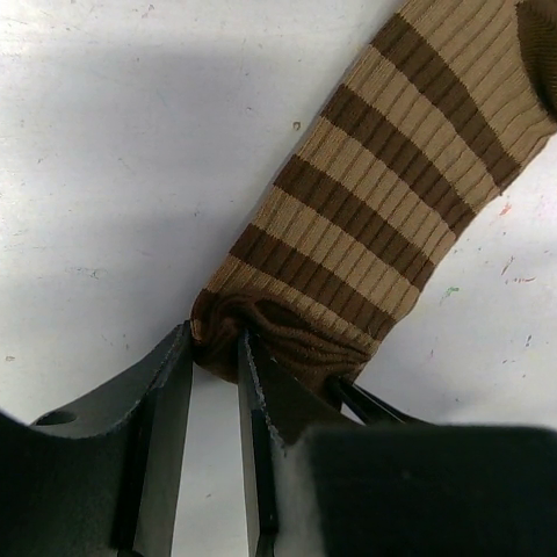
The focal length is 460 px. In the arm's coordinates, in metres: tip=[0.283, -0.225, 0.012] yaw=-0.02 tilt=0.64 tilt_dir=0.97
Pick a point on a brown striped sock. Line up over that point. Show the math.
Brown striped sock: at (461, 87)
Going straight down, the gripper lands at: (212, 334)
Error right in the picture ≈ 0.087 m
Error up in the picture ≈ 0.078 m
Picture right, in the arm's axes = (cos(yaw), sin(yaw)) = (cos(-0.02), sin(-0.02)) = (1.000, -0.020)
Picture up, in the arm's axes = (-sin(yaw), cos(yaw)) = (0.020, 1.000)
Move = error right * picture right + error up * picture up = 0.087 * (1.000, -0.020) + 0.078 * (0.020, 1.000) = (0.089, 0.076) m
Target = tip + move = (0.283, -0.225) + (0.089, 0.076) = (0.372, -0.149) m
Distance to move = sqrt(0.089^2 + 0.076^2) = 0.117 m
Lined up before the move (within 0.02 m)? 0.117 >= 0.02, so no
